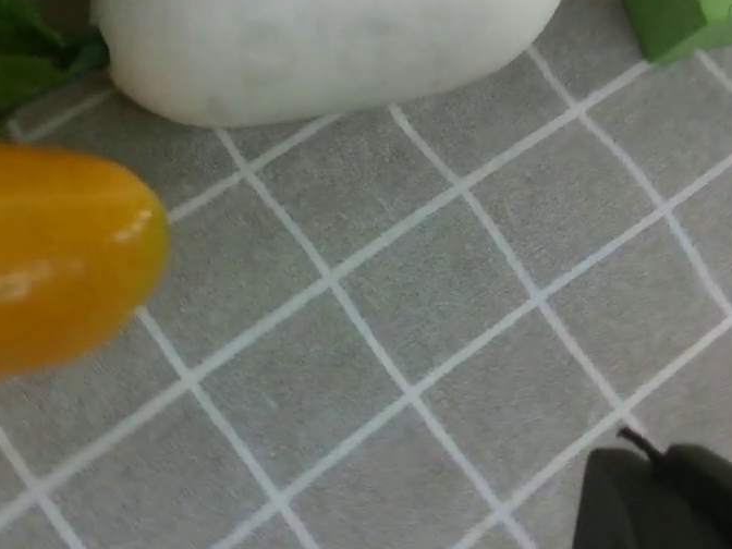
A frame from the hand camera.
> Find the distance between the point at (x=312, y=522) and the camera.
0.266 meters
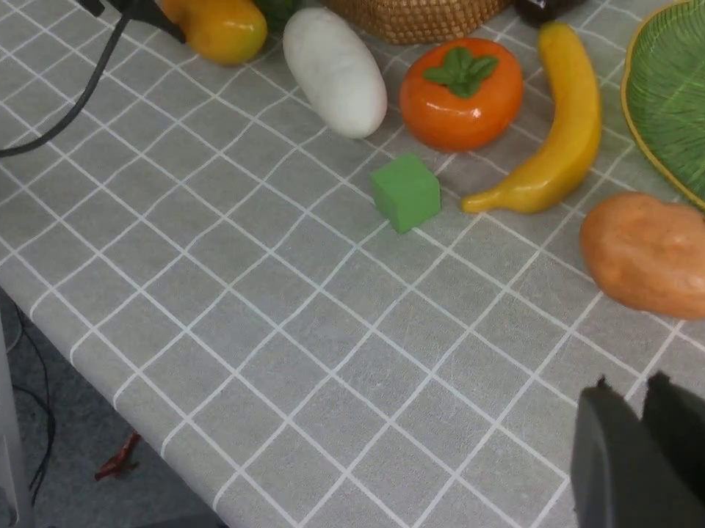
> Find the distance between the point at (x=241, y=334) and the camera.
0.440 meters
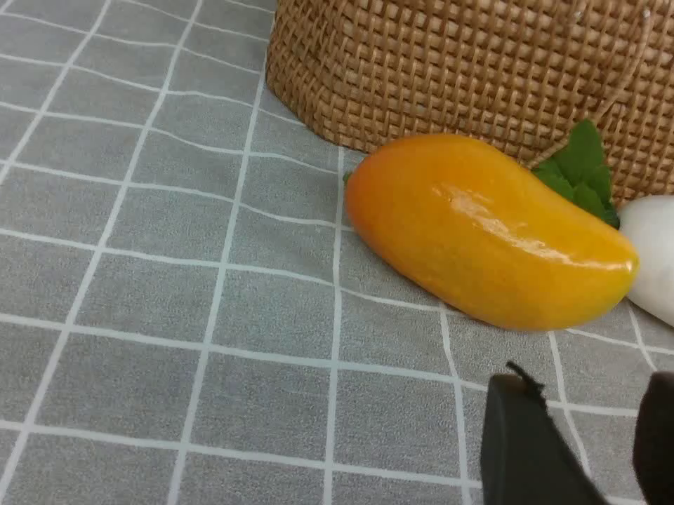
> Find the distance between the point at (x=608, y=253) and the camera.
0.243 meters
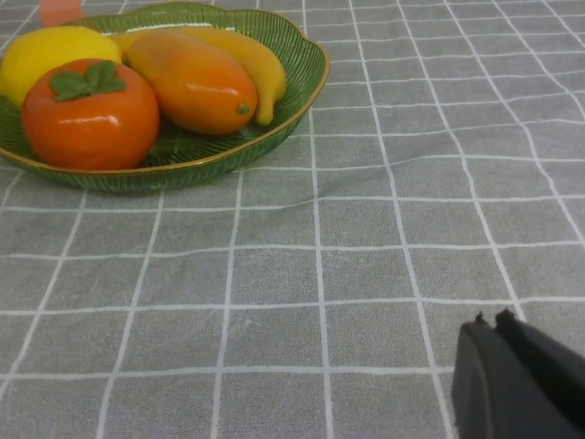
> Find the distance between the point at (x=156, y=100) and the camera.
0.352 meters
